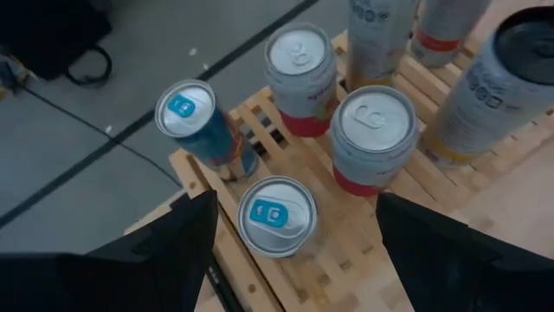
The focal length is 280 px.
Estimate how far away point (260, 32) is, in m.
1.777
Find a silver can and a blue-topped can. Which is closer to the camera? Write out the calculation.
Silver can: pixel (278, 209), depth ≈ 18.2 cm
Blue-topped can: pixel (191, 120), depth ≈ 22.1 cm
Comparison: 18.2 < 22.1
Answer: silver can
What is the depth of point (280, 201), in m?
0.185
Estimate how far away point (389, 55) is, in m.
0.255
